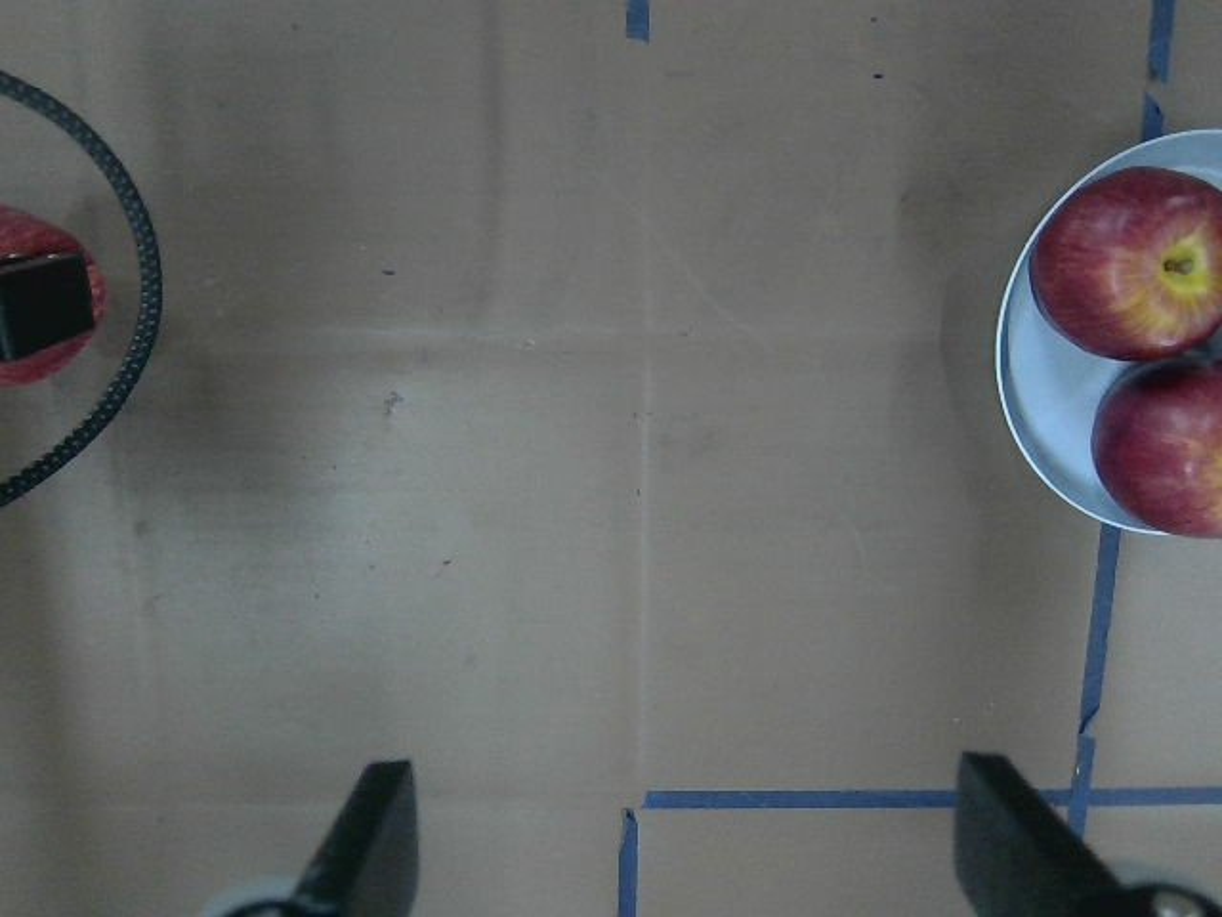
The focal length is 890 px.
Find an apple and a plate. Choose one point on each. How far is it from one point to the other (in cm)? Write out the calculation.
Apple: pixel (1127, 258), depth ≈ 34.3 cm
Plate: pixel (1054, 383), depth ≈ 41.2 cm
Offset in the image plane ≈ 4.3 cm
Depth offset = 41.2 - 34.3 = 6.9 cm
Distance = sqrt(offset in the image plane^2 + depth offset^2) = sqrt(4.3^2 + 6.9^2) = 8.1 cm
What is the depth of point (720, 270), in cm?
41.0
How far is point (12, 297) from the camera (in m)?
0.301
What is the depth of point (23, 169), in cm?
39.7
